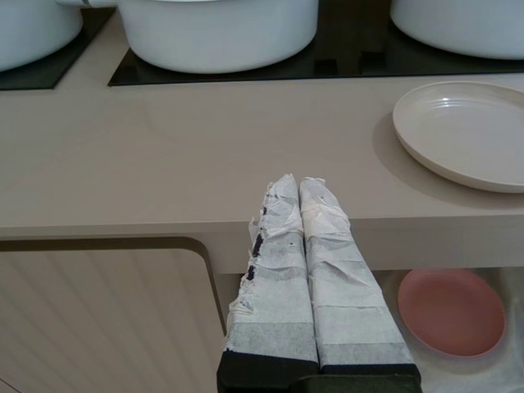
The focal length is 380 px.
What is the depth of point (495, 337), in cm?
68.3
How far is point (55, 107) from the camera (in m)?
0.50
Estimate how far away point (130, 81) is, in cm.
53.6
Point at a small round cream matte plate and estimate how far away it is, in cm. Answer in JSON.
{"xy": [493, 138], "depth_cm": 41.9}
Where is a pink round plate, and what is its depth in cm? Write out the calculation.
Position in the image: (452, 311)
Edges: (400, 313), (504, 313)
Span in pixels = 504 - 400 = 104 px
Physical span: about 19.7 cm
Depth = focal length * physical span / span in pixels = 380 * 19.7 / 104 = 72.0 cm
